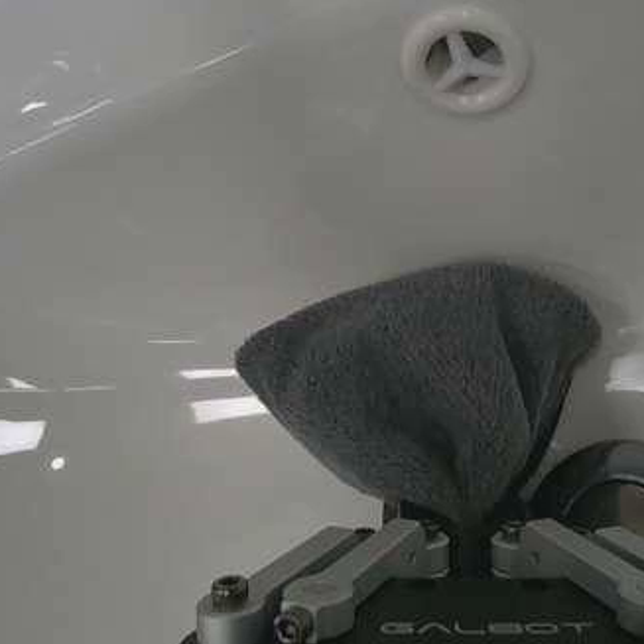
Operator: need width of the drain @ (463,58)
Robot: 3.0 centimetres
